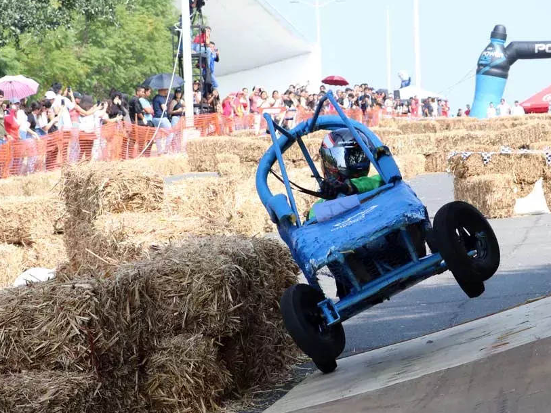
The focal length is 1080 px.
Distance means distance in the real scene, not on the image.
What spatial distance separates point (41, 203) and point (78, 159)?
31.9 ft

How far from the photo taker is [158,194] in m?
12.0

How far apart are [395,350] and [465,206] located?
1.14 meters

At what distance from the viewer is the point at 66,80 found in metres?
49.5

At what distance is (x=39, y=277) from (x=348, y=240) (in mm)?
3647

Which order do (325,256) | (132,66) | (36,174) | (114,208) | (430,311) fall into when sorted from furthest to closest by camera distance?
(132,66) > (36,174) > (114,208) > (430,311) > (325,256)

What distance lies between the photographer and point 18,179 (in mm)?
18519

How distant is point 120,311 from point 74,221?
20.2ft

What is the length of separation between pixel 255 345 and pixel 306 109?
29.4m

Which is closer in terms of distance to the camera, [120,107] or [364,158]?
[364,158]

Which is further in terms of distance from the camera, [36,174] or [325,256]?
[36,174]

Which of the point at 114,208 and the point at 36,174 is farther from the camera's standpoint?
the point at 36,174

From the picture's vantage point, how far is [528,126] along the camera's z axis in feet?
113

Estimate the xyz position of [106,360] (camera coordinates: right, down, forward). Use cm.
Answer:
(-100, 91, 634)

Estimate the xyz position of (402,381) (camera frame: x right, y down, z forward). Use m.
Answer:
(0.71, 0.99, 6.07)

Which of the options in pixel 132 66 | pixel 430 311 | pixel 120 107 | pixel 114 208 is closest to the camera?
pixel 430 311

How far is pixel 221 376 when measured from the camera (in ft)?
23.3

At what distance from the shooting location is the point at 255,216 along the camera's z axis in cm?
1620

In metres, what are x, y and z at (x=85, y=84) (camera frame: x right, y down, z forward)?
(-9.61, -6.19, 54.17)

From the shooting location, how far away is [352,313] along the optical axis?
7382mm

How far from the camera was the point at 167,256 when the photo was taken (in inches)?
285

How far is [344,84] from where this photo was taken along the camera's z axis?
42.2 m

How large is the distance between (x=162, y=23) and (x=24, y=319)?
5700 cm
